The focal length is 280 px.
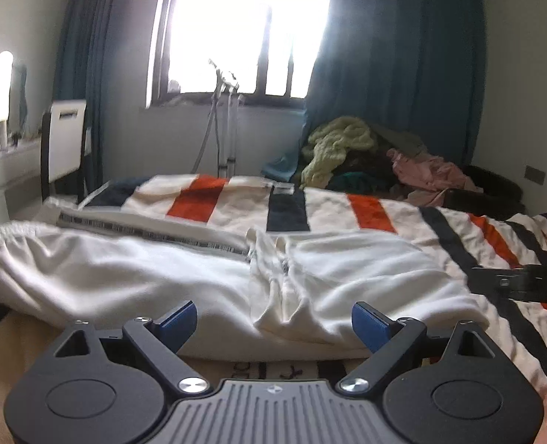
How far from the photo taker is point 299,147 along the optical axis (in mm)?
1664

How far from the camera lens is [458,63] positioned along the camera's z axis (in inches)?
58.91

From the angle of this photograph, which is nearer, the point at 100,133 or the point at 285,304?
the point at 285,304

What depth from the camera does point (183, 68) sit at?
167.1 cm

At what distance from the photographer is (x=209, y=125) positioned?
5.359 ft

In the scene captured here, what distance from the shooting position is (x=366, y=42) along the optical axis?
1485 millimetres

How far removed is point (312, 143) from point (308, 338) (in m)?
1.497

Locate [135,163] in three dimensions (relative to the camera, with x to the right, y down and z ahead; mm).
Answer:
(-963, -417, 1724)

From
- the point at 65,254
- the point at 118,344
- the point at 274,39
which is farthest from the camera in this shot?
the point at 274,39

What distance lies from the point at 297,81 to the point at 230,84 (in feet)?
1.902

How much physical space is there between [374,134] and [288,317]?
5.164 ft

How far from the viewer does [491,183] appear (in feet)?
4.859

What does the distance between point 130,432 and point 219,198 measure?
608 mm

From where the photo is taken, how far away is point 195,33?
1583 mm

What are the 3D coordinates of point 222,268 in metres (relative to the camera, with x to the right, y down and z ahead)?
(-0.068, 0.061, 0.357)

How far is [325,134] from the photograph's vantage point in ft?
5.139

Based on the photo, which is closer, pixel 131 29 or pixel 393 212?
pixel 393 212

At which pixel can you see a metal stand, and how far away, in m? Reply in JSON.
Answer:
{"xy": [228, 129], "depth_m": 1.653}
